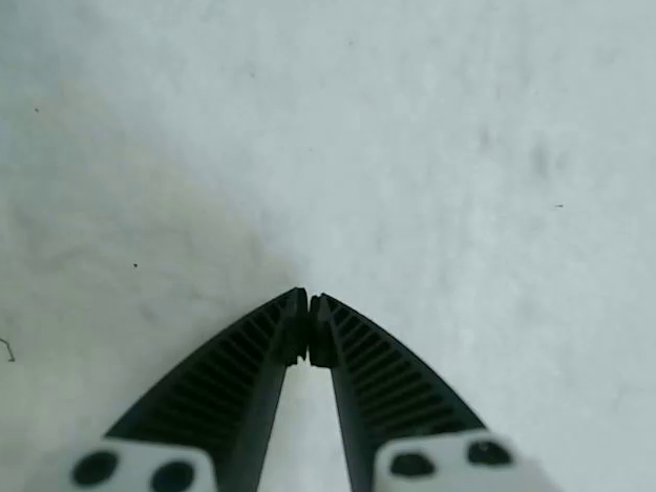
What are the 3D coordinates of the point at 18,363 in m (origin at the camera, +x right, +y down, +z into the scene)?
(-0.086, 0.033, 0.133)

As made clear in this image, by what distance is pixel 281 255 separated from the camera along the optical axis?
0.139 m

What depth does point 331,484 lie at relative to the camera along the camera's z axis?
143mm

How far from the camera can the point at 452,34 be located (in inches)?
5.64

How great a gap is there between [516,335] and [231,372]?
0.093m

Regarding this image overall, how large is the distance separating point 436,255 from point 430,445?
74 millimetres

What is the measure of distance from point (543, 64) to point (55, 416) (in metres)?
0.178

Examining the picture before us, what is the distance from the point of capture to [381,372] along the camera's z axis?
0.325 feet

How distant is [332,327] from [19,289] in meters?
0.088

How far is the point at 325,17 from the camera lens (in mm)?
139

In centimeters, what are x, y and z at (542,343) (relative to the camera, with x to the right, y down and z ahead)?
(6.8, 3.1, 14.9)

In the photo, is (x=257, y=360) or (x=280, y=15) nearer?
(x=257, y=360)

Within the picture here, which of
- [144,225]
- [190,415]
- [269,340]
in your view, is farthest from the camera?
[144,225]

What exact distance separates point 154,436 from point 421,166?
0.333 ft

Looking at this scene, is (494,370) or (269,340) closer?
(269,340)

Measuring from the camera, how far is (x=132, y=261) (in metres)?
0.135

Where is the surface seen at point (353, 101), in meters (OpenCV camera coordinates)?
(0.007, -0.043, 0.140)

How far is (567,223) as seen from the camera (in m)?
0.149

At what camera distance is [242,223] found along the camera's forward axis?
0.137 metres

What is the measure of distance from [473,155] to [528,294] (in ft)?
0.153

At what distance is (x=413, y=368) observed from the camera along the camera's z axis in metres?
0.100

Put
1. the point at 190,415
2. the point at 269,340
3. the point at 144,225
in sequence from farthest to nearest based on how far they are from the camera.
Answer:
the point at 144,225 > the point at 269,340 > the point at 190,415
